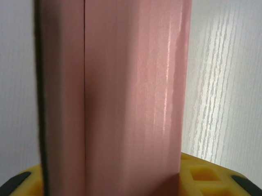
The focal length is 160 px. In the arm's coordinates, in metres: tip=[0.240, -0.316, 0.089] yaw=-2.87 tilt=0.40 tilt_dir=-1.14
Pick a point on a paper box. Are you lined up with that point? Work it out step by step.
Paper box: at (131, 90)
Where the gripper would land: (132, 157)
Offset right in the image ≈ 0.002 m
Offset up in the image ≈ 0.040 m
Image right, in the arm's axes = (cos(yaw), sin(yaw)) = (cos(-2.87), sin(-2.87)) = (-0.963, -0.268)
Image up, in the arm's axes = (-sin(yaw), cos(yaw)) = (0.268, -0.963)
Move = offset right × image right + offset up × image up = 0.002 × (-0.963, -0.268) + 0.040 × (0.268, -0.963) = (0.009, -0.039) m
New position = tip + move = (0.240, -0.316) + (0.009, -0.039) = (0.249, -0.355) m
Distance to move = √(0.009² + (-0.039)²) = 0.040 m
Lined up (within 0.02 m)? 0.040 ≥ 0.02, so no
